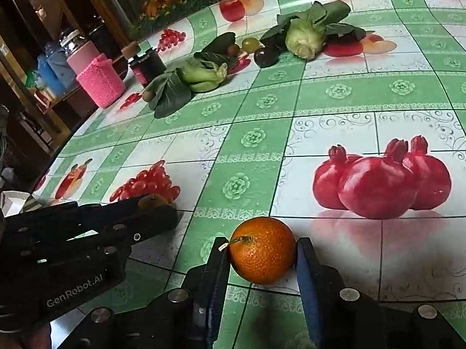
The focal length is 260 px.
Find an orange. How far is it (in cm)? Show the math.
Position in the image: (261, 244)
Edges: (262, 216), (262, 284)
Size in pixels = 284 − 216 = 68 px
Actual size ≈ 3.0 cm
Distance = focal length × actual size / size in pixels = 260 × 3.0 / 68 = 11.5 cm
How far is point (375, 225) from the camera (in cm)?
13.2
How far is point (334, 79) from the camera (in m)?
0.23
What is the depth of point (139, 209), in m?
0.18
